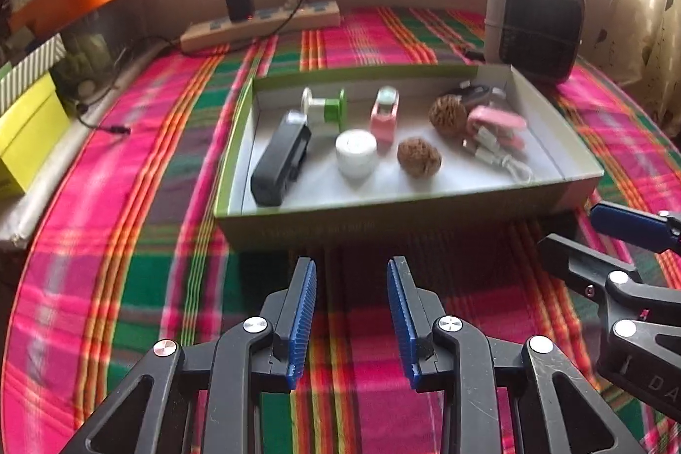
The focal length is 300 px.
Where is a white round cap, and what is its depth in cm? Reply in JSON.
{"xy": [355, 147], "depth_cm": 19.2}
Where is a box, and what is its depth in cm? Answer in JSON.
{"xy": [325, 207], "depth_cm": 13.9}
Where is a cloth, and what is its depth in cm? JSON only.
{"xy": [130, 263], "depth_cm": 15.9}
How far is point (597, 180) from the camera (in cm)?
15.3
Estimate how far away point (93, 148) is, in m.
0.247
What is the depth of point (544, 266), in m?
0.119
